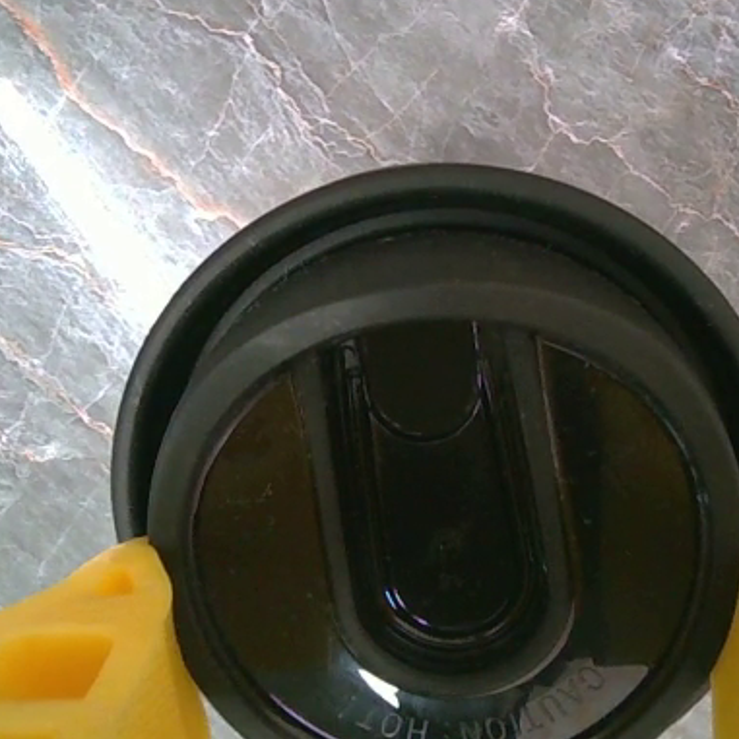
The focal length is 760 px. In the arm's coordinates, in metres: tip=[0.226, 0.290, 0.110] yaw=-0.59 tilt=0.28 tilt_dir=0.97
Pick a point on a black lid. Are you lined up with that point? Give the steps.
Black lid: at (450, 468)
Spot straight below the gripper: (470, 571)
Error right in the image ≈ -0.003 m
Error up in the image ≈ 0.014 m
Image right, in the arm's axes = (cos(yaw), sin(yaw)) = (cos(-0.59), sin(-0.59)) = (0.831, -0.556)
Image up, in the arm's axes = (-sin(yaw), cos(yaw)) = (0.556, 0.831)
Move = error right × image right + error up × image up = -0.003 × (0.831, -0.556) + 0.014 × (0.556, 0.831) = (0.005, 0.013) m
New position = tip + move = (0.226, 0.290) + (0.005, 0.013) = (0.231, 0.303) m
Distance to move = √(0.005² + 0.013²) = 0.014 m
Lined up (within 0.02 m)? 0.014 < 0.02, so yes
